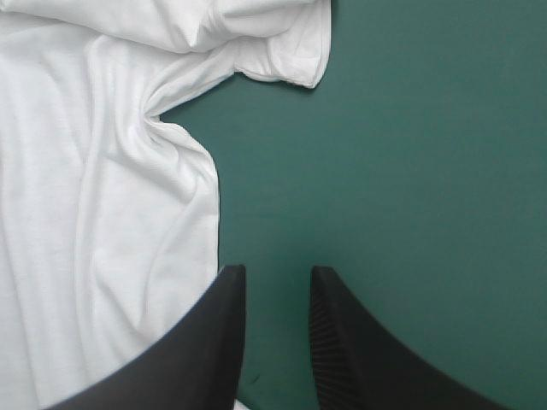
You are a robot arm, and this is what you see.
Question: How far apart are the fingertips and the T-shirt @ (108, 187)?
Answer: Approximately 0.247 metres.

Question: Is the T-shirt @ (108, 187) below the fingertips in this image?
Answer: No.

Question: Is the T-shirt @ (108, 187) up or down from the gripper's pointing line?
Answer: Down.

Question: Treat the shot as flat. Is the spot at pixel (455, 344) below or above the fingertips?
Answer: Below.

